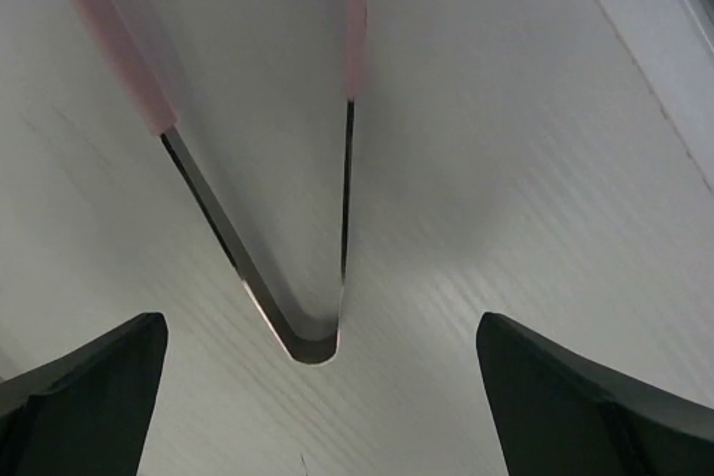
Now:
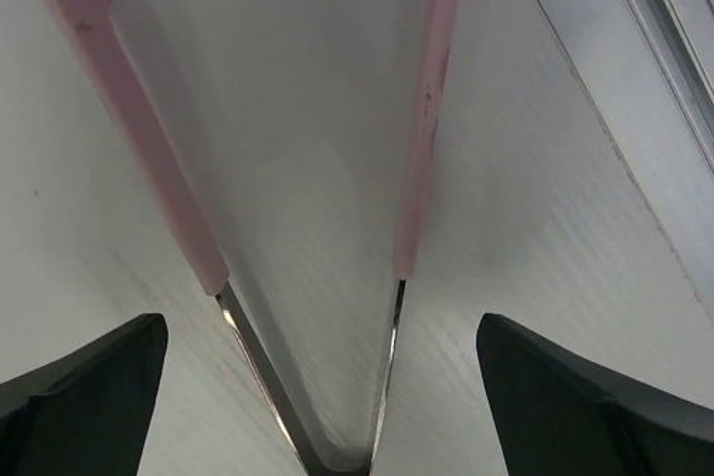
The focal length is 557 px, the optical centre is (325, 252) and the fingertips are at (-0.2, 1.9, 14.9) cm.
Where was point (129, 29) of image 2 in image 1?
out of view
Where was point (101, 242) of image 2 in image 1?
[46, 104]
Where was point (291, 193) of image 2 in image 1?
[229, 22]
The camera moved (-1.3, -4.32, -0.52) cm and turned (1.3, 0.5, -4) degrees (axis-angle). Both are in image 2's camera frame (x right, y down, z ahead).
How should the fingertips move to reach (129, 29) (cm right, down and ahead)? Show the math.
In image 1: out of view, so can't triangulate
Depth by eye ≈ 14.6 cm
Right of the camera = (x - centre x) * depth / focal length = (129 - 325) * 14.6 / 557 = -5.1 cm
Down from the camera = (y - centre y) * depth / focal length = (29 - 252) * 14.6 / 557 = -5.8 cm
Offset = (right, down, depth) - fingertips = (-5.1, -5.8, 14.6) - (-0.2, 1.9, 14.9) = (-4.9, -7.7, -0.3) cm
If I closed now, would that point be between the fingertips? no
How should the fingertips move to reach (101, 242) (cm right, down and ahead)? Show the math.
In image 1: (46, 104)
Lens distortion: small
Corrected for the turn = (46, 104) rotated by (-1.3, -0.5, 4) degrees = (52, 98)
Disparity in y = 98 - 242 = -144 px
Pixels from centre = 98 - 252 = -154 px
Depth = (focal length * move down - pixels from centre * move ahead) / disparity = (557 * (-4.32) - (-154) * (-0.52)) / (-144) = (-2406.24 - 80.08) / (-144) = -2486.32 / (-144) = 17.3 cm
Right of the camera = (x - centre x) * depth / focal length = (101 - 325) * 17.3 / 557 = -7.0 cm
Down from the camera = (y - centre y) * depth / focal length = (242 - 252) * 17.3 / 557 = -0.3 cm
Offset = (right, down, depth) - fingertips = (-7.0, -0.3, 17.3) - (-0.2, 1.9, 14.9) = (-6.8, -2.2, 2.4) cm
If I closed now, would that point be between the fingertips? no
